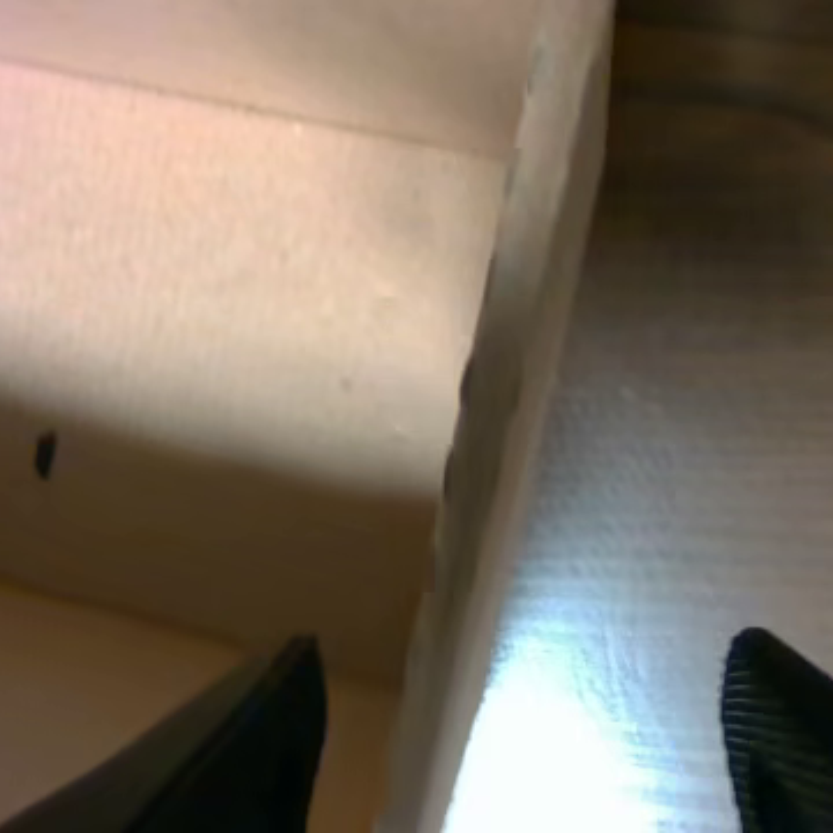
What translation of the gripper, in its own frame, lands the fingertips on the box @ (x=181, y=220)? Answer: 3.2 in left; 1.5 in up; 4.3 in forward
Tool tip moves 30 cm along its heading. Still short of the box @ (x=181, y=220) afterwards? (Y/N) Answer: N
